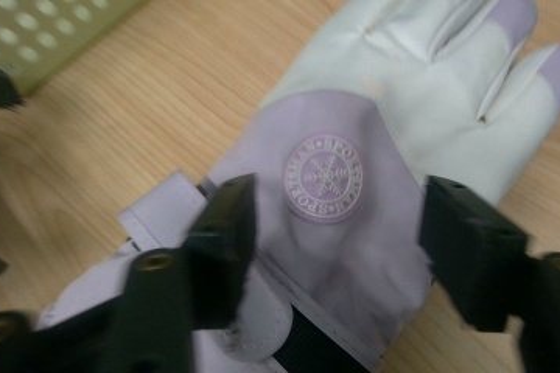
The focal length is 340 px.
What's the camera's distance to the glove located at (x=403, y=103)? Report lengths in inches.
4.9 inches
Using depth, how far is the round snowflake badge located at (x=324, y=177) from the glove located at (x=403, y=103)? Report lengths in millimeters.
43 millimeters
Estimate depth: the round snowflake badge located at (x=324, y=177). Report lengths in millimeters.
109 millimeters
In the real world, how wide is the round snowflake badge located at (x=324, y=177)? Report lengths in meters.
0.025 meters
